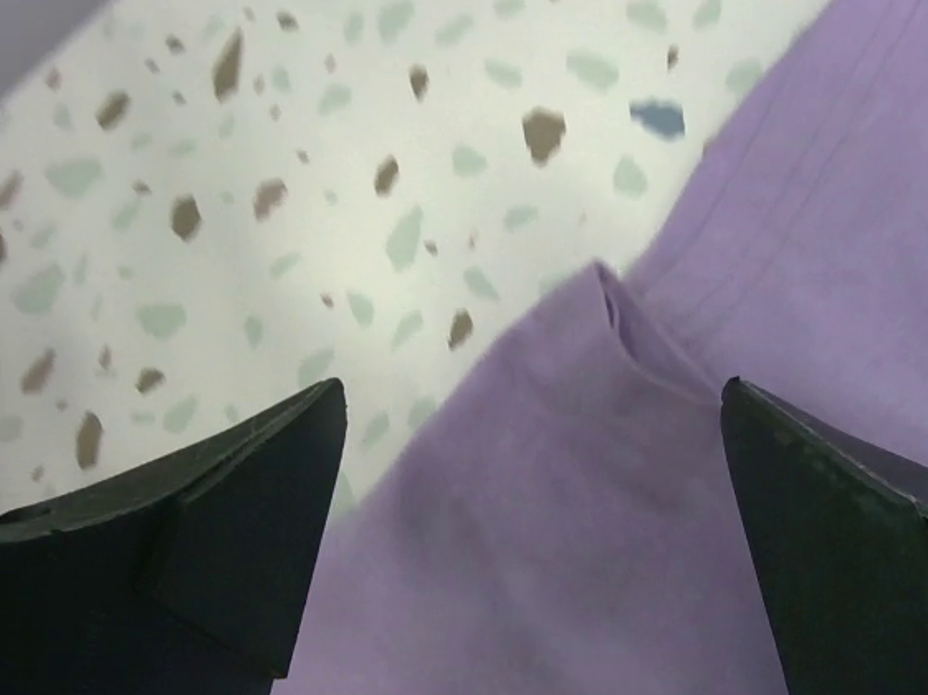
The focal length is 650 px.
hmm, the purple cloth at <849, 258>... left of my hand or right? right
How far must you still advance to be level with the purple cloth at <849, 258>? ~4.6 centimeters
